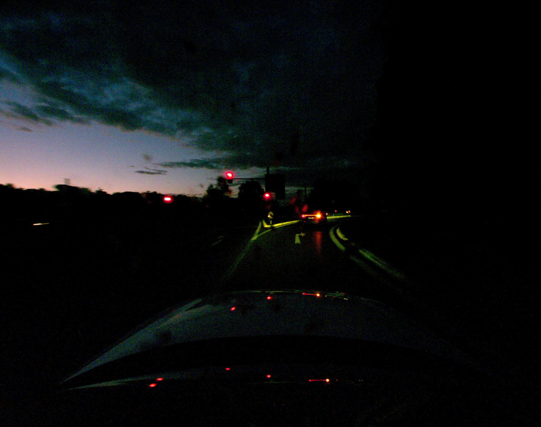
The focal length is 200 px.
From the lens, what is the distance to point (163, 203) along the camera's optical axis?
56747mm

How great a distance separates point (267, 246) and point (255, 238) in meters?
2.79

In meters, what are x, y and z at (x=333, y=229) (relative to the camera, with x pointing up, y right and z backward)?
(-1.37, 4.78, -16.30)

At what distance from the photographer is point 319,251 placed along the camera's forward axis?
7.86 meters

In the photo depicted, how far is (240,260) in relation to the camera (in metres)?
6.52

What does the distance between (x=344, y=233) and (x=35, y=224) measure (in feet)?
144

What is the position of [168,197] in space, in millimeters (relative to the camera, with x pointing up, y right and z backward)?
(4184, -31266, -59927)

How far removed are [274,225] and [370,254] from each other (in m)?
13.7

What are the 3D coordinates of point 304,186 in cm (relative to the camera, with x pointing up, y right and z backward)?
(577, 695, -4624)

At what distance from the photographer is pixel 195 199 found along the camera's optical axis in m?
60.3

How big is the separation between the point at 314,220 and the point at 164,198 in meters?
54.3

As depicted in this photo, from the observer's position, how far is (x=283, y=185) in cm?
2602

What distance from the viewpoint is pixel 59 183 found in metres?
27.9

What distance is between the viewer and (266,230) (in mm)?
15979

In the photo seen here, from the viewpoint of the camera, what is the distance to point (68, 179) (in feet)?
96.6

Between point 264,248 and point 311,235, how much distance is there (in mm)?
5099

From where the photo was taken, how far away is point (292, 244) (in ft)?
31.5
